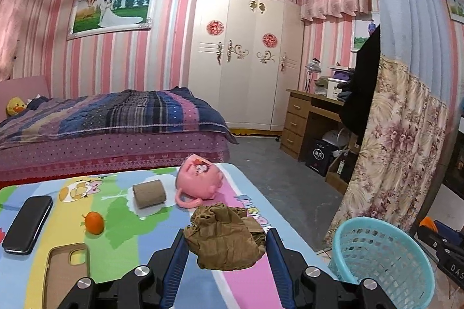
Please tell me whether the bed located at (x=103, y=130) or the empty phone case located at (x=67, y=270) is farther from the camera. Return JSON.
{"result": "bed"}
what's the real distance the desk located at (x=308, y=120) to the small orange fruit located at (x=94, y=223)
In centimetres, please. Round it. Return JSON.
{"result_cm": 203}
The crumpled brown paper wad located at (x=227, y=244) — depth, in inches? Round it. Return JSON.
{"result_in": 4}
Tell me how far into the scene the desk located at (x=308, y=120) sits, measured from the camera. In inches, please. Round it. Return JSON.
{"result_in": 73}
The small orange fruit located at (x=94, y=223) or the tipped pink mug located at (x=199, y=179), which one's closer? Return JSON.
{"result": "small orange fruit"}
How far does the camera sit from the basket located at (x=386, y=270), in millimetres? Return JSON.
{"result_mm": 335}
